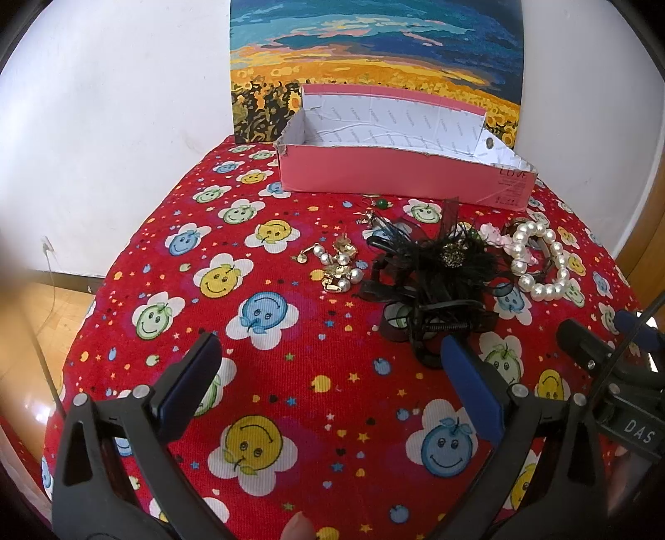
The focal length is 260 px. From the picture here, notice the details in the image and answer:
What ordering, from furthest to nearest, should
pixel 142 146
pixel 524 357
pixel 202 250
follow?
pixel 142 146
pixel 202 250
pixel 524 357

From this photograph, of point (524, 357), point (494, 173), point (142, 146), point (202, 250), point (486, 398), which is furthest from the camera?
point (142, 146)

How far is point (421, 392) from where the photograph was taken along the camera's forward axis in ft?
0.344

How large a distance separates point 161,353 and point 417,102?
0.394 m

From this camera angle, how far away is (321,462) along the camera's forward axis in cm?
8.3

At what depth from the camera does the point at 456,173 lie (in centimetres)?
20.1

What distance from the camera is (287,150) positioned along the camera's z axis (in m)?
0.203

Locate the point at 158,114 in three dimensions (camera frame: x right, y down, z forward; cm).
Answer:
(-34.1, -30.4, 36.1)

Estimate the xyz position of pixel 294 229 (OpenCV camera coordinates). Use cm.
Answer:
(-2.6, -2.7, 19.4)

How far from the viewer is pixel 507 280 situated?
0.155m

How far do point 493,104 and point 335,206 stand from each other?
0.359m

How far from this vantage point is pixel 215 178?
0.870 ft

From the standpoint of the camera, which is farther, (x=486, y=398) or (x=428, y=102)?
(x=428, y=102)

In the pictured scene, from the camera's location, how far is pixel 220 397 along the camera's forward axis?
103 millimetres

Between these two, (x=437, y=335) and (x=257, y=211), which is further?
(x=257, y=211)

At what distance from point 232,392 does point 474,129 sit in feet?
1.391

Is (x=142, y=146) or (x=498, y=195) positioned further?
(x=142, y=146)

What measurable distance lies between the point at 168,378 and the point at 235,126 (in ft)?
1.294

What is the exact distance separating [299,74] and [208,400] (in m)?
0.400

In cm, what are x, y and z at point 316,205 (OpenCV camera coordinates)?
(-1.0, -5.1, 21.6)

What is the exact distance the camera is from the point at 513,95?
0.278 meters

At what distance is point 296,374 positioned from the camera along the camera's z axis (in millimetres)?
114
